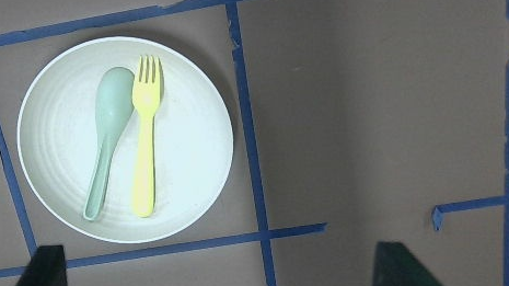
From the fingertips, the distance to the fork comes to 0.326 m.
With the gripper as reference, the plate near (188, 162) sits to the left.
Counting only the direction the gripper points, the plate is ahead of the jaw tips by 0.329 m.
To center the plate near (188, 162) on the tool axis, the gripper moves 0.012 m to the left and 0.060 m down.
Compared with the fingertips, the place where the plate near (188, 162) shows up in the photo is higher.
